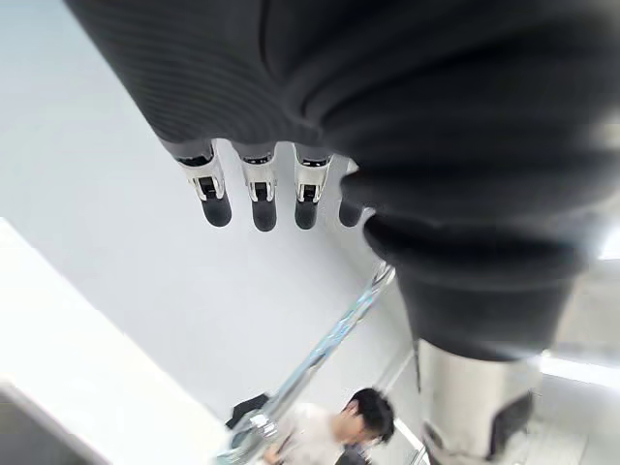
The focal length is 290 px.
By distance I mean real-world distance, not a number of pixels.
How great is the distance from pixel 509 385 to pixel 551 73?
0.217 ft

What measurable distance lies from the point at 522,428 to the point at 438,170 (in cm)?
7.5

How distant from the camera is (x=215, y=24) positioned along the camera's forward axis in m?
0.056

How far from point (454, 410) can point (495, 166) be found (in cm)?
6.4

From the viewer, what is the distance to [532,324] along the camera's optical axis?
0.063 metres

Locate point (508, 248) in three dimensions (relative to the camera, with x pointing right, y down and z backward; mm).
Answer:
(35, 2, -55)

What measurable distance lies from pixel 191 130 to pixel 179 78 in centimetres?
2.5

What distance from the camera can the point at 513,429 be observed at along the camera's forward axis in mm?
77

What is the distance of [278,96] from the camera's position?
73mm

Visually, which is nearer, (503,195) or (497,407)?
(503,195)

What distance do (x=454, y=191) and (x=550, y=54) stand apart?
0.075ft

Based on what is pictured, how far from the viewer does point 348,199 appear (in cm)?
7.7

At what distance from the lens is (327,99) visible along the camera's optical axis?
6.0 cm

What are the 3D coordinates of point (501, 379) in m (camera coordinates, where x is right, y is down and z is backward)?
(0.043, 0.033, -0.069)

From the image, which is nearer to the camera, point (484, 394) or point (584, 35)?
point (584, 35)

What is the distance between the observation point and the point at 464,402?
0.244 feet

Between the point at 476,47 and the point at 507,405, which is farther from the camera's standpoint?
the point at 507,405

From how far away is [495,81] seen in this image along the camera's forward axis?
4.6cm

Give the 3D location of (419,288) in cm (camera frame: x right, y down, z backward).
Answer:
(2.3, 1.1, -6.8)

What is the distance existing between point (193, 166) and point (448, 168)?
0.380 ft

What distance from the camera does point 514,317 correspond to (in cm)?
6.1
